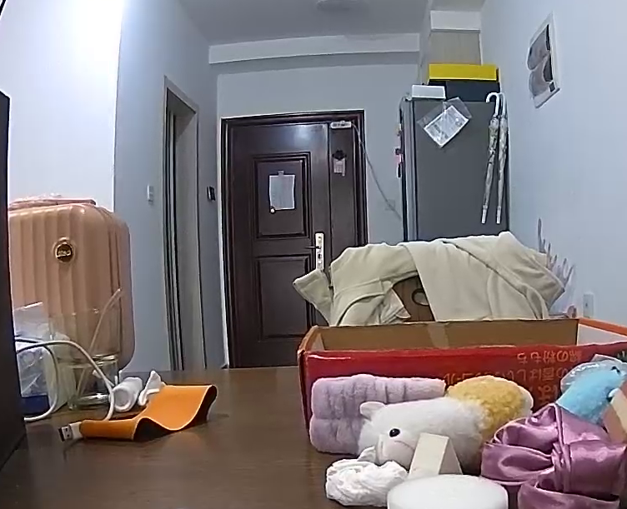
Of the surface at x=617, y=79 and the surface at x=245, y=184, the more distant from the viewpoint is the surface at x=245, y=184.
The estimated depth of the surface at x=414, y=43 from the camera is 15.4 ft.
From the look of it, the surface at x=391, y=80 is 16.3 ft from the camera.
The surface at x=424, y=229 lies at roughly 10.8 ft from the camera.
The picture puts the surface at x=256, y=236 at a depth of 16.7 ft.
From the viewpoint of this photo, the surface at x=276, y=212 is 16.7 ft away.
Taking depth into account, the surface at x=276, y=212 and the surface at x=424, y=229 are 6.6 ft apart.
